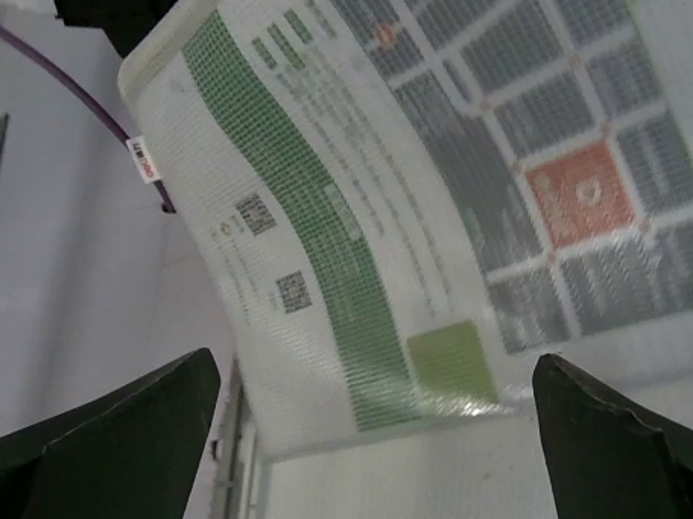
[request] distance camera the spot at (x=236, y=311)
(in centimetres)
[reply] 34.3 cm
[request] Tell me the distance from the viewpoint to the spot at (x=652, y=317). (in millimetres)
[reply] 225 mm
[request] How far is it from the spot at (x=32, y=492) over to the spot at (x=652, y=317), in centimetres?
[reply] 22.0 cm
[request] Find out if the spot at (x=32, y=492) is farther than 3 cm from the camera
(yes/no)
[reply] yes
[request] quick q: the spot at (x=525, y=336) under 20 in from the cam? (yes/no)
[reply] yes
